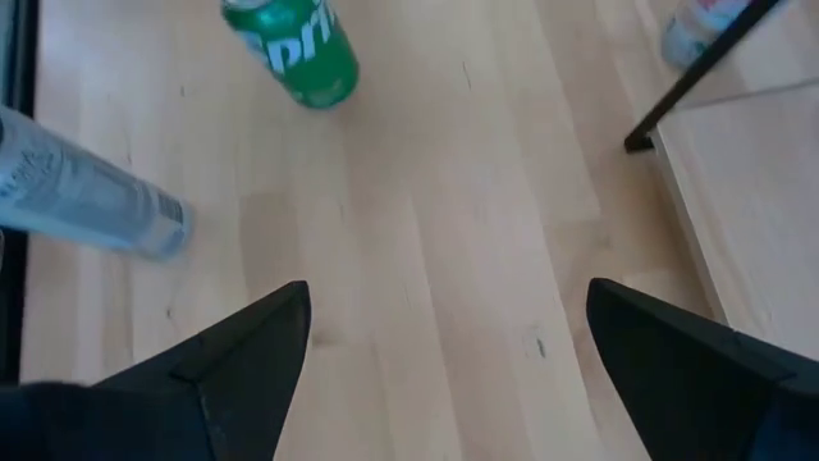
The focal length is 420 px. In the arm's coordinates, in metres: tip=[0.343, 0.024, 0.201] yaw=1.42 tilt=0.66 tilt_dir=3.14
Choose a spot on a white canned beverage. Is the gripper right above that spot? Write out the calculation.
White canned beverage: at (72, 199)
Going straight down, the gripper lands at: (455, 336)
Gap right in the picture ≈ -0.209 m
Gap up in the picture ≈ 0.068 m
Picture right, in the arm's axes = (cos(yaw), sin(yaw)) = (cos(1.42), sin(1.42)) = (0.150, 0.989)
Picture up, in the arm's axes = (-sin(yaw), cos(yaw)) = (-0.989, 0.150)
Move = gap right × picture right + gap up × picture up = -0.209 × (0.150, 0.989) + 0.068 × (-0.989, 0.150) = (-0.099, -0.197) m
Goal = tip + move = (0.343, 0.024) + (-0.099, -0.197) = (0.244, -0.173) m
Length of the move = √((-0.099)² + (-0.197)²) = 0.220 m
Lined up (within 0.02 m)? 0.220 ≥ 0.02, so no
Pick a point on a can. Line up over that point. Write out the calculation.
Can: at (288, 30)
Going straight down, the gripper lands at: (455, 336)
Gap right in the picture ≈ -0.099 m
Gap up in the picture ≈ 0.183 m
Picture right, in the arm's axes = (cos(yaw), sin(yaw)) = (cos(1.42), sin(1.42)) = (0.150, 0.989)
Picture up, in the arm's axes = (-sin(yaw), cos(yaw)) = (-0.989, 0.150)
Move = gap right × picture right + gap up × picture up = -0.099 × (0.150, 0.989) + 0.183 × (-0.989, 0.150) = (-0.196, -0.070) m
Goal = tip + move = (0.343, 0.024) + (-0.196, -0.070) = (0.147, -0.046) m
Length of the move = √((-0.196)² + (-0.070)²) = 0.208 m
Lined up before moving (within 0.02 m)? 0.208 ≥ 0.02, so no
